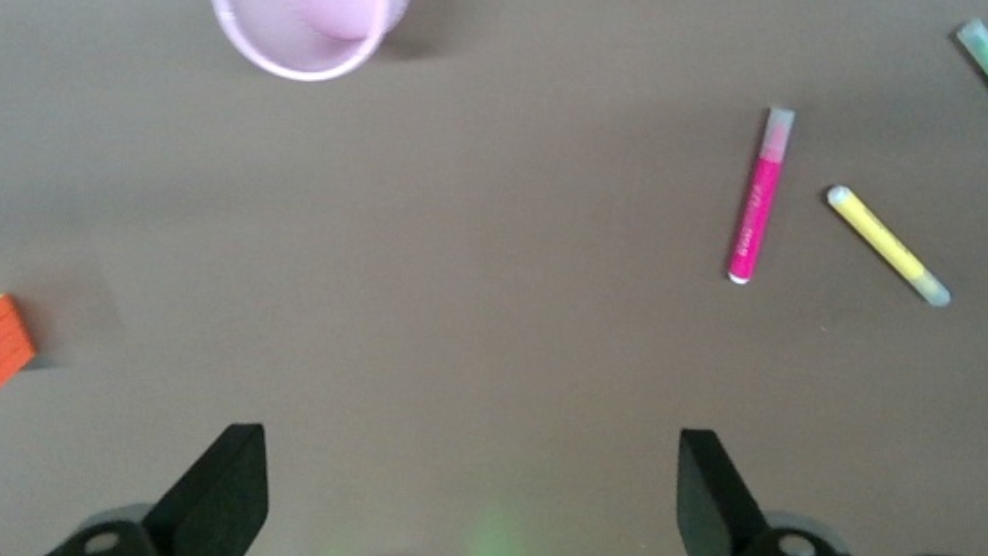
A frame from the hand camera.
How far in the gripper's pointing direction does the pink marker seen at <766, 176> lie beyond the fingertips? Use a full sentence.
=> For the fingertips to be even with the pink marker seen at <766, 176>, the arm must advance 33.0 cm.
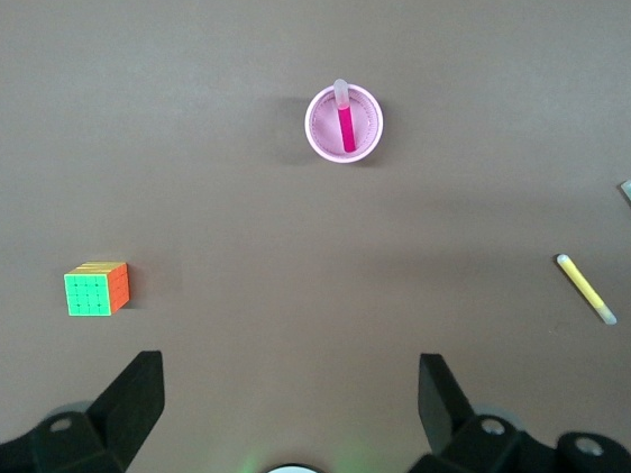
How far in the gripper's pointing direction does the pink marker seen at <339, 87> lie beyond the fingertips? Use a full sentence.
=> For the fingertips to be even with the pink marker seen at <339, 87>, the arm must advance 34.0 cm.
